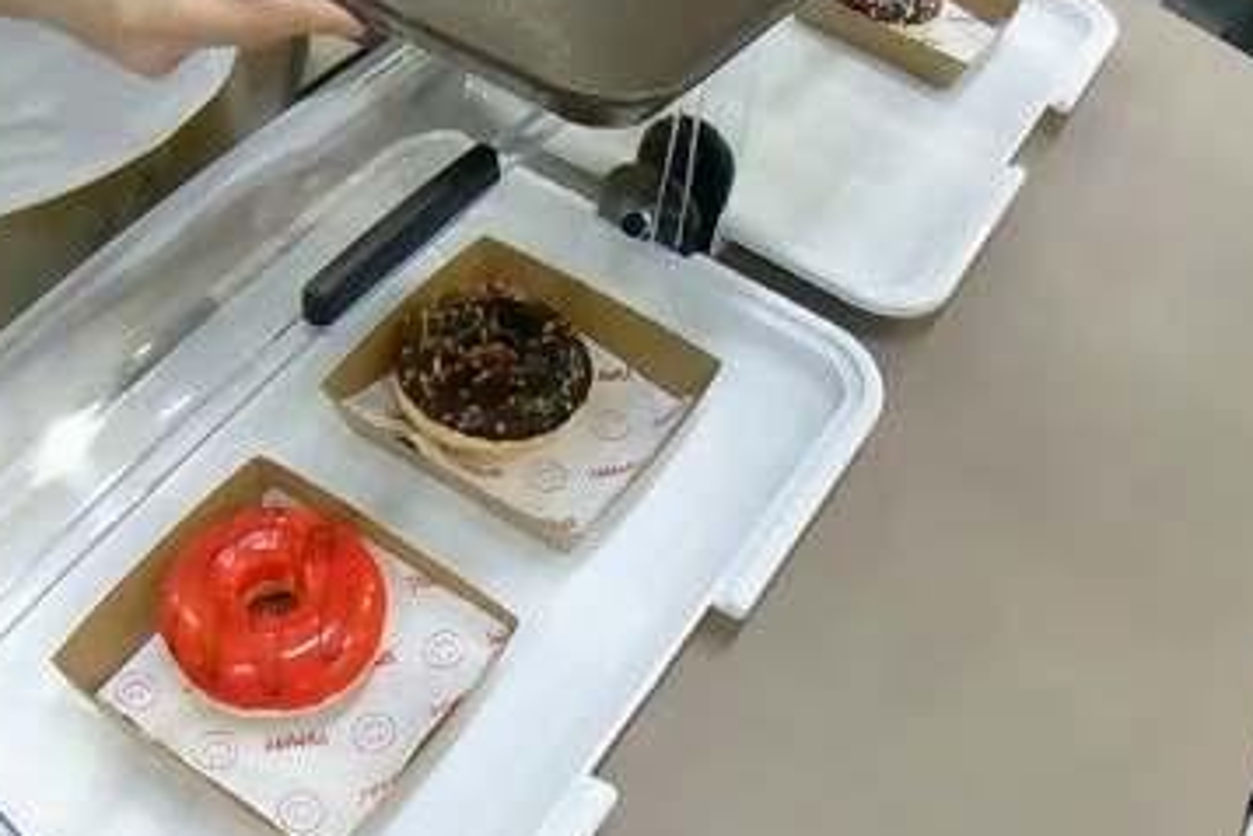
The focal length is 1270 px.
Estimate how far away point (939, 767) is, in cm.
53.8
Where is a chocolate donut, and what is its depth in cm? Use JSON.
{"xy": [491, 369], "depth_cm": 57.6}
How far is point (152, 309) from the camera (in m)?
0.44
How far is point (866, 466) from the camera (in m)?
0.62
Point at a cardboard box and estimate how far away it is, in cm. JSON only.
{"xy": [621, 330], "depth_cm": 61.1}
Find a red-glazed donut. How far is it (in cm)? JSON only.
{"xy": [271, 596], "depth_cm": 49.8}
